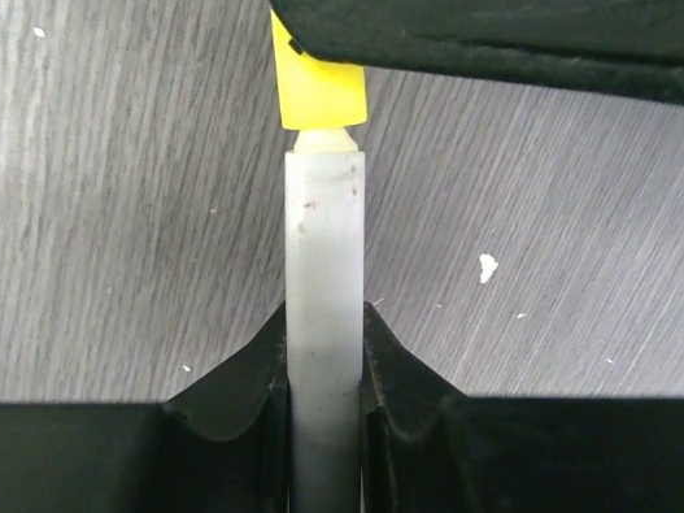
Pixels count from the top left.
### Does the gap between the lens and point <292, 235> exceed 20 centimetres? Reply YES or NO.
NO

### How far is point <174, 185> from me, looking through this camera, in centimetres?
about 13.5 centimetres

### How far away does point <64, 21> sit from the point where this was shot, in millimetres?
about 112 millimetres

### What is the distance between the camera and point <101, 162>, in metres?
about 0.127 metres

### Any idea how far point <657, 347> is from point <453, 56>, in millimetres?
about 208 millimetres

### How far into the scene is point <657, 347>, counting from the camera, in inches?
about 9.0 inches

